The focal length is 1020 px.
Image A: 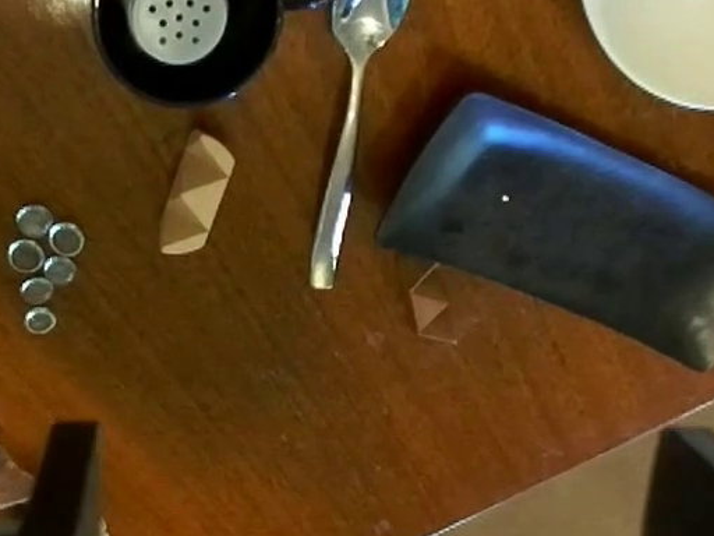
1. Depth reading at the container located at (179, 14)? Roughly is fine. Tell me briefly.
0.43 metres, roughly.
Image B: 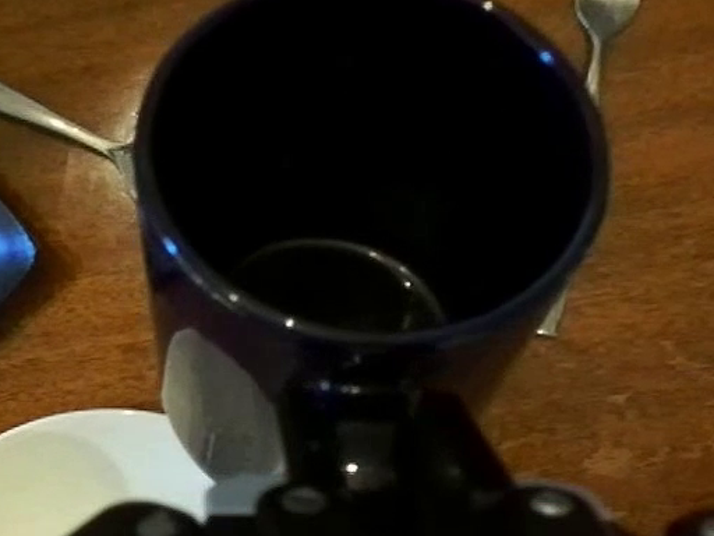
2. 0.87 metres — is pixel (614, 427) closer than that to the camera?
Yes
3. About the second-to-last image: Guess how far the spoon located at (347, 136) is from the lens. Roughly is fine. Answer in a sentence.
It's 0.58 metres away.
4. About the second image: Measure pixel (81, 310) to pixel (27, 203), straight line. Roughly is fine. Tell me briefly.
Estimated: 0.05 metres.
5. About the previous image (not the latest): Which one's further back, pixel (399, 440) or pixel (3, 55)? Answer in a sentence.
The more distant is pixel (399, 440).
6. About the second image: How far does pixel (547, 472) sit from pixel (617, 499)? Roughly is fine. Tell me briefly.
approx 0.03 metres
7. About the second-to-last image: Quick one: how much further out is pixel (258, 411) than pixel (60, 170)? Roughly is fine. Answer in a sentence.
Pixel (258, 411) sits 0.12 metres further back.
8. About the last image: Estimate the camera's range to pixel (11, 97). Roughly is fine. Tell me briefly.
About 0.43 metres from the camera.
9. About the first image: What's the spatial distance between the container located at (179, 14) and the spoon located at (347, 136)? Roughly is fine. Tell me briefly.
0.17 metres or so.
